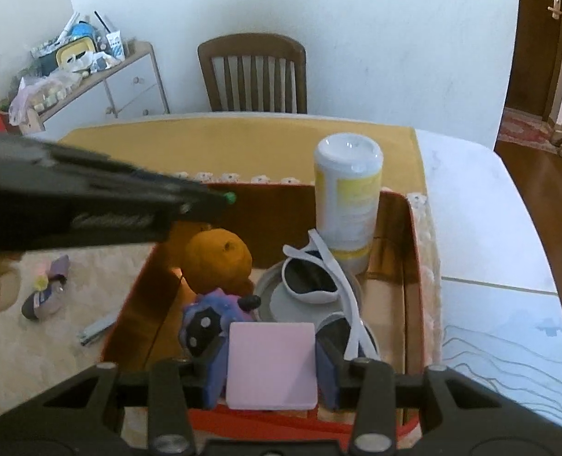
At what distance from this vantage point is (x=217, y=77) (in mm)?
1181

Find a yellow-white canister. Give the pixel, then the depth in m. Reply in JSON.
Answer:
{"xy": [349, 196], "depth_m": 0.212}

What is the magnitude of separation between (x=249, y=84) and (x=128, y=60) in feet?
1.468

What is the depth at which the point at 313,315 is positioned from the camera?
0.217 meters

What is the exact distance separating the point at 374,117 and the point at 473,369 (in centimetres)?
109.2

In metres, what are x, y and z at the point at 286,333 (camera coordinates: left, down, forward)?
(-0.003, 0.044, 0.137)

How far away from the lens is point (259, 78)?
3.673 ft

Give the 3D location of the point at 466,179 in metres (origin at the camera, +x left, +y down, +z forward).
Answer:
(-0.226, -0.065, 0.375)

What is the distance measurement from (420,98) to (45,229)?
120.8 cm

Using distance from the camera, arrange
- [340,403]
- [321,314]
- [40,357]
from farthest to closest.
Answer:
[40,357]
[321,314]
[340,403]

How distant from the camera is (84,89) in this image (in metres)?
0.846

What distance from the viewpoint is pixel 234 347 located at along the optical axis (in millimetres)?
132

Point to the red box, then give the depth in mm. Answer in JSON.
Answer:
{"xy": [412, 246], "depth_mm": 226}

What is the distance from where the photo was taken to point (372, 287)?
267 millimetres

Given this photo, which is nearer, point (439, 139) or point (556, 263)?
point (439, 139)

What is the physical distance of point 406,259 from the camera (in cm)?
24.8

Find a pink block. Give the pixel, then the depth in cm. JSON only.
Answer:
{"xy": [272, 366], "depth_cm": 12.7}

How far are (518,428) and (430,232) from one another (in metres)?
0.280

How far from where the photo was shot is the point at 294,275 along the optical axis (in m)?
0.239

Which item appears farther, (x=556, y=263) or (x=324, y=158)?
(x=556, y=263)
